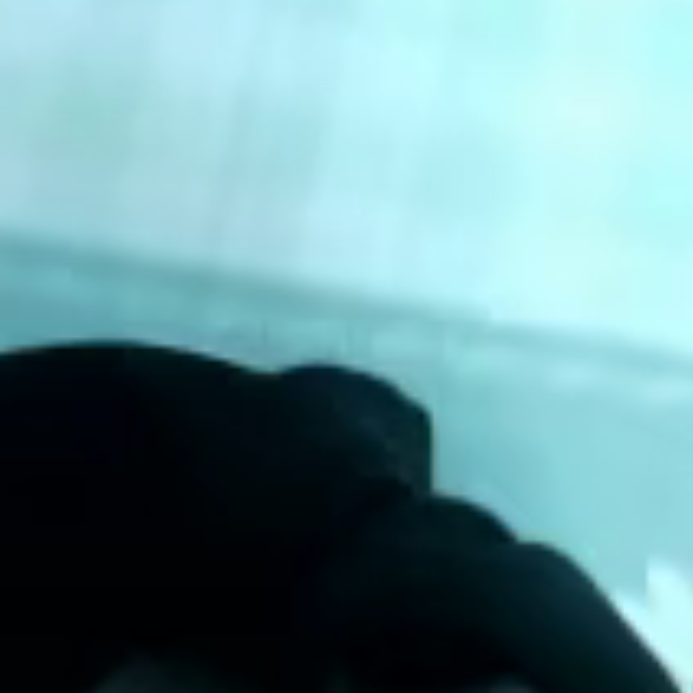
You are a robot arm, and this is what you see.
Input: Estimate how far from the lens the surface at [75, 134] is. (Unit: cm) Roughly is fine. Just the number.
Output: 62
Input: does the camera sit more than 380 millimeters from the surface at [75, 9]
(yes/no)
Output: Yes.
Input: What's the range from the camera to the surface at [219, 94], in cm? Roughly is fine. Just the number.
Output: 62
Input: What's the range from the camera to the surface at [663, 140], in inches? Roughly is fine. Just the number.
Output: 24
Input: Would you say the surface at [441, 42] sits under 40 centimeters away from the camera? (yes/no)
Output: No.
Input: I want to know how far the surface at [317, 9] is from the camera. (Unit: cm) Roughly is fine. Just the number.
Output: 63
